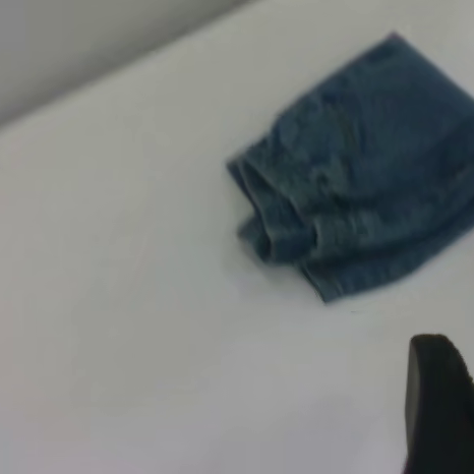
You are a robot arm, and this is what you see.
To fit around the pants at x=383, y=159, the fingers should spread twenty-four centimetres.
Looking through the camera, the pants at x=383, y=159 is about fifty-six centimetres away.
